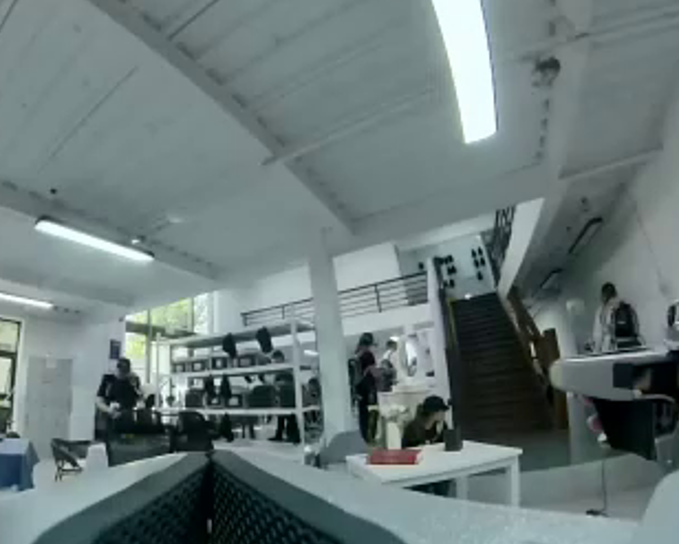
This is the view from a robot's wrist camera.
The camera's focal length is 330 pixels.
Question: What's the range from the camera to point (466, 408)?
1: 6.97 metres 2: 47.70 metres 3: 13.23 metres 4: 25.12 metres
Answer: 1

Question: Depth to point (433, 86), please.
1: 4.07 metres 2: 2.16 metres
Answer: 2

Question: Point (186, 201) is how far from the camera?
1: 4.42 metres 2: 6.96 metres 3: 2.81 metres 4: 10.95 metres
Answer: 3

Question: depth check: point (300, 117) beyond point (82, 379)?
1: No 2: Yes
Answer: 1

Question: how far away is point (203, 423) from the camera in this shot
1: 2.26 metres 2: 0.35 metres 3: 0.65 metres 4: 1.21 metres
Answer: 1

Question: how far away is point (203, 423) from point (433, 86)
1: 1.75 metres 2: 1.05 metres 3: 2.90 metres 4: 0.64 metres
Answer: 3

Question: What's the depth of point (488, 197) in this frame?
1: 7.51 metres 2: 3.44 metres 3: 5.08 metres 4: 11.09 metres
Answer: 2

